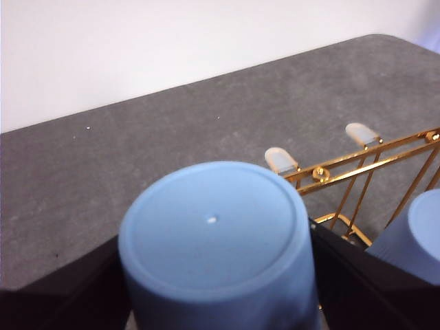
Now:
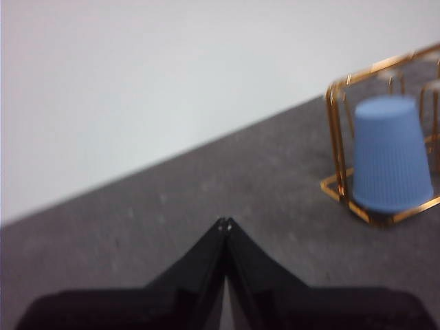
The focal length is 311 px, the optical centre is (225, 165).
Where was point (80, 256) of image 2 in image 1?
out of view
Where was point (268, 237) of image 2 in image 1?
out of view
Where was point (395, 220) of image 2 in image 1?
out of view
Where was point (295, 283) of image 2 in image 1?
on the gripper
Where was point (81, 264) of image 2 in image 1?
out of view
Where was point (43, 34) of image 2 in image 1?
out of view
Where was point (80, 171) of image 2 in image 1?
out of view
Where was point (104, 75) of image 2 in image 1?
out of view
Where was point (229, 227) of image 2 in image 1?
on the gripper
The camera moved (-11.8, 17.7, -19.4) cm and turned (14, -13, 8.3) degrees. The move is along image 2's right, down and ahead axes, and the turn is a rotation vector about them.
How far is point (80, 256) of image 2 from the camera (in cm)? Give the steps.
In image 1: out of view, so can't triangulate
Depth ~ 50.5 cm
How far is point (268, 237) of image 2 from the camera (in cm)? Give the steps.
In image 1: out of view, so can't triangulate
Depth ~ 41.8 cm
